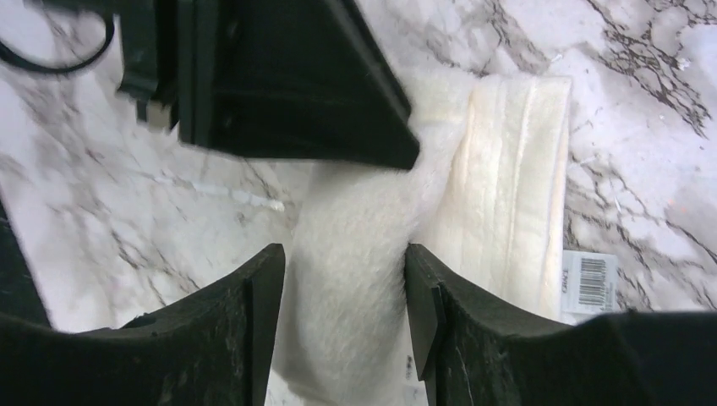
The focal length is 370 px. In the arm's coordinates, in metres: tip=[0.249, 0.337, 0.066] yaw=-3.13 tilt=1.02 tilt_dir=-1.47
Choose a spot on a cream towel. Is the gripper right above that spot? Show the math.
Cream towel: pixel (491, 234)
Spot straight below the gripper: (344, 250)
Offset right in the image ≈ 0.063 m
Offset up in the image ≈ 0.006 m
Image right, in the arm's axes = (cos(yaw), sin(yaw)) = (cos(-3.13), sin(-3.13)) = (-1.000, -0.012)
Image up, in the arm's axes = (-sin(yaw), cos(yaw)) = (0.012, -1.000)
Move = offset right × image right + offset up × image up = 0.063 × (-1.000, -0.012) + 0.006 × (0.012, -1.000) = (-0.063, -0.007) m
New position = tip + move = (0.249, 0.337) + (-0.063, -0.007) = (0.186, 0.330) m
Distance to move = √((-0.063)² + (-0.007)²) = 0.063 m
Lined up (within 0.02 m)? 0.063 ≥ 0.02, so no
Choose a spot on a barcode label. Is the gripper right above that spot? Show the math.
Barcode label: pixel (588, 285)
Spot straight below the gripper: (344, 250)
Offset right in the image ≈ 0.114 m
Offset up in the image ≈ -0.018 m
Image right, in the arm's axes = (cos(yaw), sin(yaw)) = (cos(-3.13), sin(-3.13)) = (-1.000, -0.012)
Image up, in the arm's axes = (-sin(yaw), cos(yaw)) = (0.012, -1.000)
Move = offset right × image right + offset up × image up = 0.114 × (-1.000, -0.012) + (-0.018) × (0.012, -1.000) = (-0.114, 0.017) m
New position = tip + move = (0.249, 0.337) + (-0.114, 0.017) = (0.135, 0.354) m
Distance to move = √((-0.114)² + 0.017²) = 0.115 m
Lined up (within 0.02 m)? 0.115 ≥ 0.02, so no
